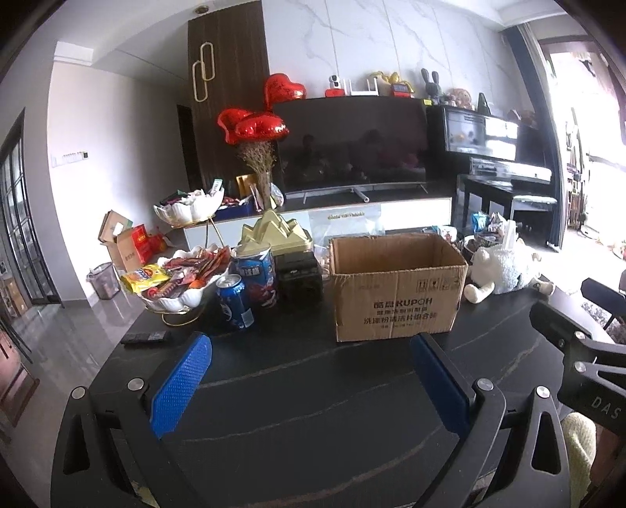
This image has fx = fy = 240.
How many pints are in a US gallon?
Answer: Eight pints
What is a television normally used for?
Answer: It is used for watching shows, films and other video.
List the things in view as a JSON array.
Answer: ["cardboard box", "blue can", "tiered white bowls", "packaged snacks", "gold ornament", "white plush toy", "red heart balloons", "television", "piano", "dark table", "grippers"]
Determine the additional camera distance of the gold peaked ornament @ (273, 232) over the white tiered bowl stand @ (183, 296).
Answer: 18.2 cm.
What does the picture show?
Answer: A living room seen over a dark table holding a cardboard box, snacks in white bowls, a blue can and a white plush toy, with robot grippers in the foreground.
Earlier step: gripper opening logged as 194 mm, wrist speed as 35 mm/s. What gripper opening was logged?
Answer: The logged gripper opening was 194 mm.
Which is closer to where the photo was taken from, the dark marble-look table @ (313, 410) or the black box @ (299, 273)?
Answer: The dark marble-look table.
